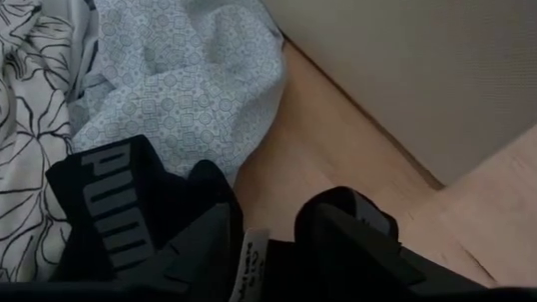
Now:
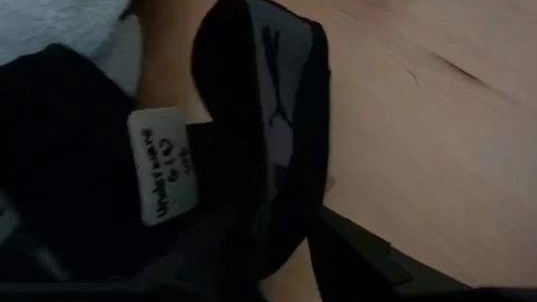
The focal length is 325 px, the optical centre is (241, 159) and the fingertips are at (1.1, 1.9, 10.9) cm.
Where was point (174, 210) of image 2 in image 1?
out of view
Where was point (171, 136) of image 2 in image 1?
[259, 249]
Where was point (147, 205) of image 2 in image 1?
[232, 301]
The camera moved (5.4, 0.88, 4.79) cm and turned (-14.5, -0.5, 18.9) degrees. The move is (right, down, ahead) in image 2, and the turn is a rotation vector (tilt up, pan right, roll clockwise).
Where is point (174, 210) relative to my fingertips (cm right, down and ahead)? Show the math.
In image 1: out of view, so can't triangulate
Estimated depth ≈ 15.1 cm
Right of the camera = (x - centre x) * depth / focal length = (174 - 241) * 15.1 / 325 = -3.1 cm
Down from the camera = (y - centre y) * depth / focal length = (210 - 159) * 15.1 / 325 = 2.4 cm
Offset = (right, down, depth) - fingertips = (-3.1, 2.4, 15.1) - (1.1, 1.9, 10.9) = (-4.2, 0.5, 4.2) cm
Between the fingers? no
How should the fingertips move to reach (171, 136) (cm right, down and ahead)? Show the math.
In image 1: (259, 249)
Lens distortion: small
Corrected for the turn = (259, 249) rotated by (14.5, 0.5, -18.9) degrees = (275, 155)
Shift in x = 275 - 171 = 104 px
Pixels from centre = 275 - 241 = 34 px
Depth = (focal length * move right - pixels from centre * move ahead) / shift = (325 * 5.4 - 34 * 4.79) / 104 = (1755 - 162.86) / 104 = 1592.14 / 104 = 15.3 cm
Right of the camera = (x - centre x) * depth / focal length = (171 - 241) * 15.3 / 325 = -3.3 cm
Down from the camera = (y - centre y) * depth / focal length = (136 - 159) * 15.3 / 325 = -1.1 cm
Offset = (right, down, depth) - fingertips = (-3.3, -1.1, 15.3) - (1.1, 1.9, 10.9) = (-4.4, -3.0, 4.4) cm
Between the fingers? no
